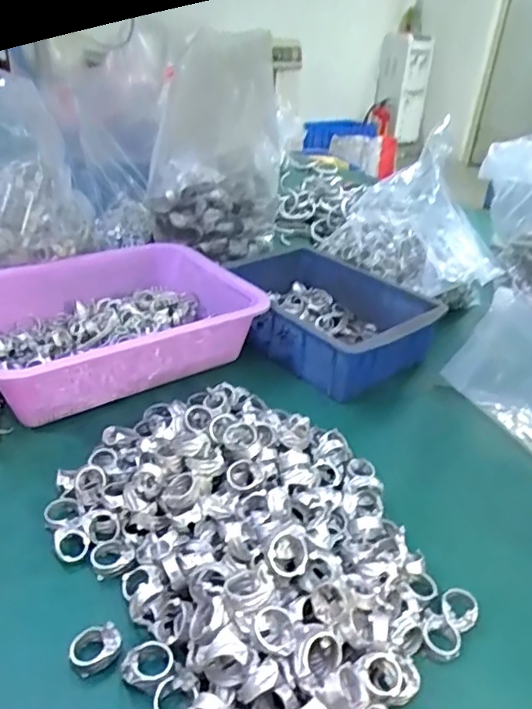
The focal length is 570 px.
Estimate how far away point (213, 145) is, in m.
0.771
